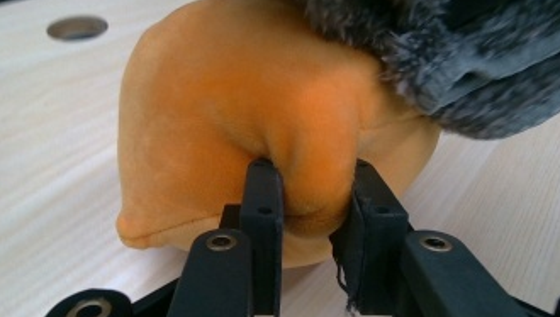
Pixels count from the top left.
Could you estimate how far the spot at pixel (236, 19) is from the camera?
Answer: 0.110 m, roughly.
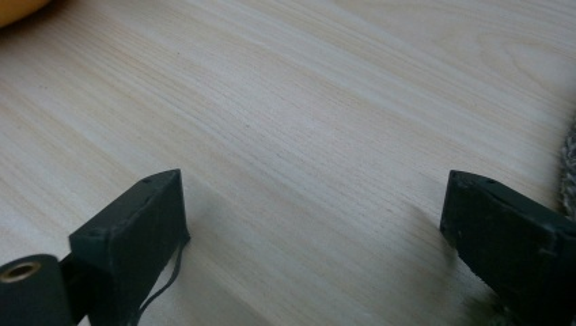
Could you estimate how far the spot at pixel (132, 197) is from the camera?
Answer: 0.065 m, roughly.
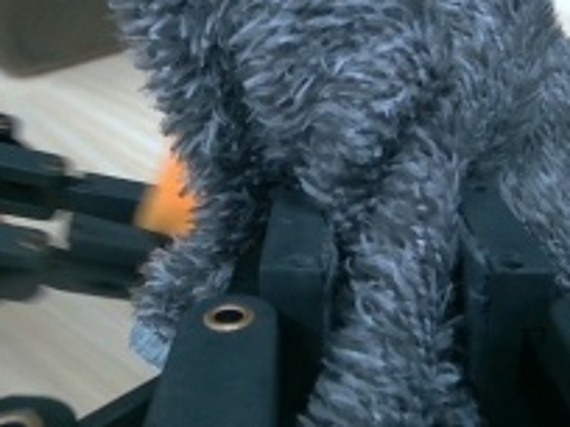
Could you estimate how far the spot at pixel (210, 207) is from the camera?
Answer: 0.095 m, roughly.
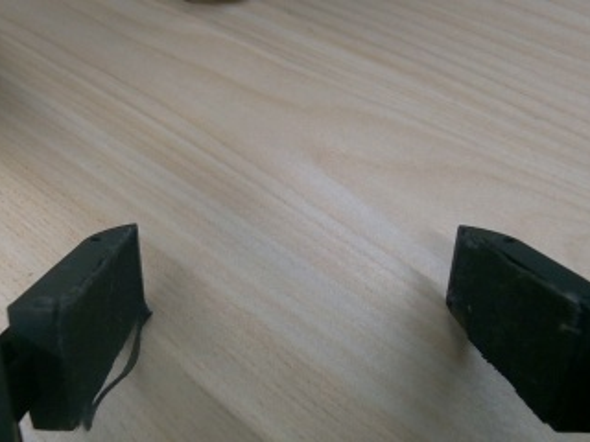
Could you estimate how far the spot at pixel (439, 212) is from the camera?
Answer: 0.121 m, roughly.
